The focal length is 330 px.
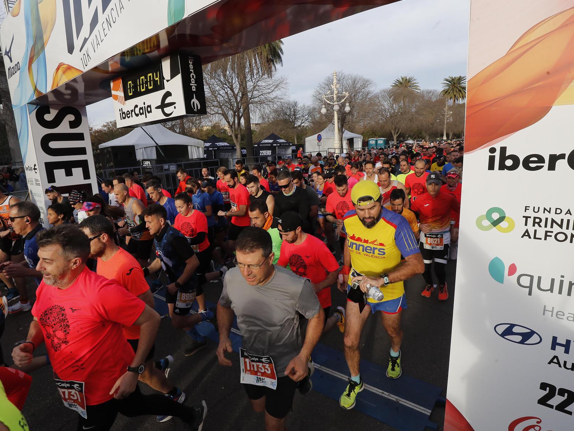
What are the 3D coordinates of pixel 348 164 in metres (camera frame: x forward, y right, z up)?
(14.04, 2.53, 2.12)

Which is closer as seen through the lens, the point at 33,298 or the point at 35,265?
the point at 35,265

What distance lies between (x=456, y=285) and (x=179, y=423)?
2786 mm

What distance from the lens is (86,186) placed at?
7.15 metres

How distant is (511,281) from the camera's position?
1.88 m

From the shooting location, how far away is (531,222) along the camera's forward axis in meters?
1.78

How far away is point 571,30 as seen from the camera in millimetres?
1517

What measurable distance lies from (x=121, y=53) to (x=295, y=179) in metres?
3.85

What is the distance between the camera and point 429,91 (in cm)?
6283

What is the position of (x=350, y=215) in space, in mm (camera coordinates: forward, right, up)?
(3831, 715, 3)

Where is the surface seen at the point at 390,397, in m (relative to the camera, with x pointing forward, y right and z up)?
(3.33, 1.01, -1.80)

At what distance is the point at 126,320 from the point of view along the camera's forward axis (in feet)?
6.92

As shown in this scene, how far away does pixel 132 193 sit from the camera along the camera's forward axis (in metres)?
7.68

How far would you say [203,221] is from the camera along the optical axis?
5.04 meters

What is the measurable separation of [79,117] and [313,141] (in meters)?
29.7

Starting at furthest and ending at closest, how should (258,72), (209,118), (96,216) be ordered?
(209,118) > (258,72) > (96,216)

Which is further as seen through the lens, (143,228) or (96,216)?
(143,228)

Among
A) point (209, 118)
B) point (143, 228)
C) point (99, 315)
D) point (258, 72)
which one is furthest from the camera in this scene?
point (209, 118)

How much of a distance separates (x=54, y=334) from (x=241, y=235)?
1380 mm

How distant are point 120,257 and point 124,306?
0.96 meters

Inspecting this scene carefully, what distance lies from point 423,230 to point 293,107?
129 feet

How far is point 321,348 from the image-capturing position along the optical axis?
13.6ft

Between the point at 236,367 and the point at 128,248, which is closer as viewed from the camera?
the point at 236,367
